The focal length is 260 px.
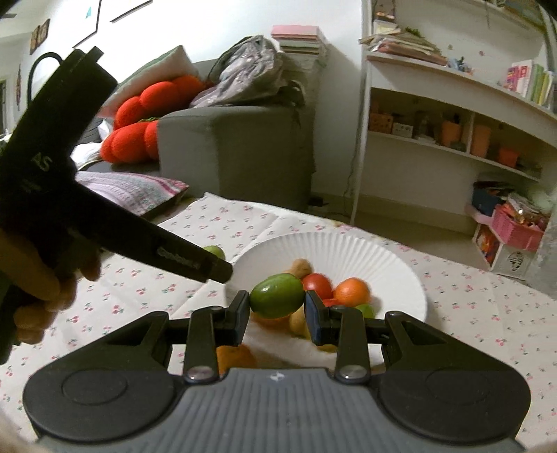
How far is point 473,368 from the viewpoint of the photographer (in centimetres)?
4.7

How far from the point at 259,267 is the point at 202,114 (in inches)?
14.23

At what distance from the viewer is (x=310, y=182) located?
124.5cm

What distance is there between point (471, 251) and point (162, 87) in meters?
1.48

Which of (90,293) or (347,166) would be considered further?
(347,166)

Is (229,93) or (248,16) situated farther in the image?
(248,16)

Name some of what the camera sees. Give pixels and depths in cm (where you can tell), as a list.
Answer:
- plate (347, 251): 32.9 cm
- orange fruit (235, 359)

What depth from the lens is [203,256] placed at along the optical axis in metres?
0.14

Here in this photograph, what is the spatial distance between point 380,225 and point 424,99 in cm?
67.0

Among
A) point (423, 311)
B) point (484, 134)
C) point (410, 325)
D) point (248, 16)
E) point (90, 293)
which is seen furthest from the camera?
point (248, 16)

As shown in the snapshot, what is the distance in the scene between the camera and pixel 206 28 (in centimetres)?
104.4

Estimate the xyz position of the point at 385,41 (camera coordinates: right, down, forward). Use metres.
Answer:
(0.339, -0.608, 0.581)

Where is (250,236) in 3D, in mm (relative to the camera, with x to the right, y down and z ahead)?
(-43, -2, 425)

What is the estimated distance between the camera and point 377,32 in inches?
29.83

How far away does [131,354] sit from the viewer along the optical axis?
0.188 feet

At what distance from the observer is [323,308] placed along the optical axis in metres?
0.11

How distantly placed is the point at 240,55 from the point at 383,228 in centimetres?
100.9

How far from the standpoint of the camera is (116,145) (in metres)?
0.59
